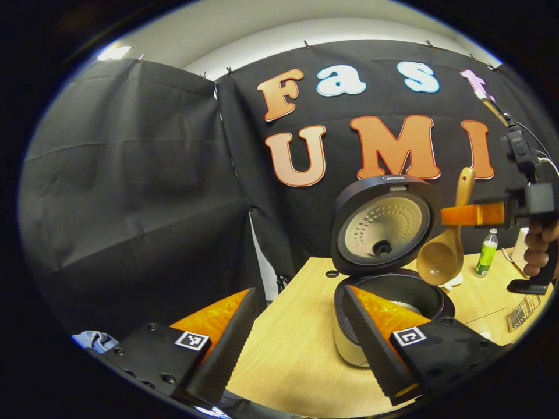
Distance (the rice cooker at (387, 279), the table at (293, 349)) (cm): 29.8
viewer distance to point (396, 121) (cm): 57.7
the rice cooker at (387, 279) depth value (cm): 36.2
